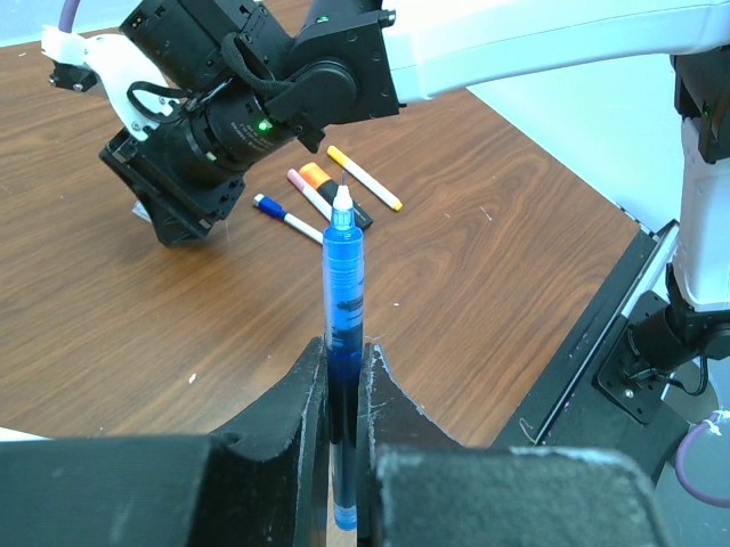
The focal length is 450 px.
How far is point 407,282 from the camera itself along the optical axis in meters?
0.499

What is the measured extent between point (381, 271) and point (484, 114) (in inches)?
15.97

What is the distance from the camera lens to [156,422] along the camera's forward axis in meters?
0.349

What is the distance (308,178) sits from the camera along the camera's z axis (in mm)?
528

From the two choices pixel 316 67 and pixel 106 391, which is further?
pixel 106 391

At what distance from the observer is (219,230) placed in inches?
18.27

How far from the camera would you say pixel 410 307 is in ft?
1.576

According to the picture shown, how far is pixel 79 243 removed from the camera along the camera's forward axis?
1.352 feet

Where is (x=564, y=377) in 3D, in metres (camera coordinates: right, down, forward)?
(0.213, 0.112, 0.491)

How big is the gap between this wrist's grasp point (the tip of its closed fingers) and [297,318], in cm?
29.4

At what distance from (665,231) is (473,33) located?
2.096ft

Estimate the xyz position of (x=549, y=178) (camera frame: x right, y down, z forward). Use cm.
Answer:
(27.8, -15.5, 69.6)

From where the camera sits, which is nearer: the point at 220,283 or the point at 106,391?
the point at 106,391

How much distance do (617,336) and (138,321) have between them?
1.746 ft

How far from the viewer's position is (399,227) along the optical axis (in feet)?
1.779

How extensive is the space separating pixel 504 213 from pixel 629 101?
0.938 ft

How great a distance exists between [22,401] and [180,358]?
0.371 ft

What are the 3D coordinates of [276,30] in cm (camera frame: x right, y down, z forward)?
(-6.2, -16.1, 28.8)

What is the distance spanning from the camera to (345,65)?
0.253 metres

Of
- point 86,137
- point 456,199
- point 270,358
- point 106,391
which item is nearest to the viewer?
point 106,391

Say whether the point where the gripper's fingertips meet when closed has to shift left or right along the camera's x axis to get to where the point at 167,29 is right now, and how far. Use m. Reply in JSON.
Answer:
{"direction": "left", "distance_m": 0.111}

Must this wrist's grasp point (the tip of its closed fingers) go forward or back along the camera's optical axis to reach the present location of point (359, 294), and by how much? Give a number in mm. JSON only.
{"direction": "back", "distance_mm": 40}

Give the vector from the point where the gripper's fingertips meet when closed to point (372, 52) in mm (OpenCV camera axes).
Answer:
(8, -150, 100)

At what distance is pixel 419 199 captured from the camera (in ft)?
1.899

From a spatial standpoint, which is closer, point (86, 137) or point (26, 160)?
point (26, 160)

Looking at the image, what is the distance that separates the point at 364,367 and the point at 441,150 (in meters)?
0.583

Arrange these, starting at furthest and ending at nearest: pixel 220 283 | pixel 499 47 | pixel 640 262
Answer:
pixel 640 262 > pixel 220 283 > pixel 499 47
